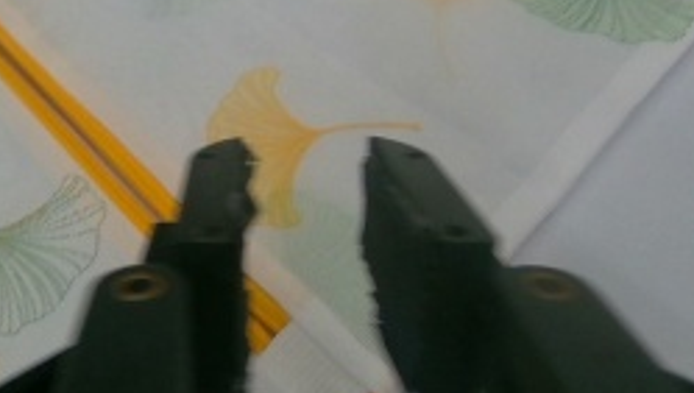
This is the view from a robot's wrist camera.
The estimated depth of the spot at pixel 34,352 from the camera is 149 mm.
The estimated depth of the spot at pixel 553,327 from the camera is 65 mm.
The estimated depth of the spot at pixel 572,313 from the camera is 68 mm.
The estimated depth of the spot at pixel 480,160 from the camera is 177 mm.
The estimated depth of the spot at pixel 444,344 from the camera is 77 mm.
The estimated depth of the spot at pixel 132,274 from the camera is 74 mm.
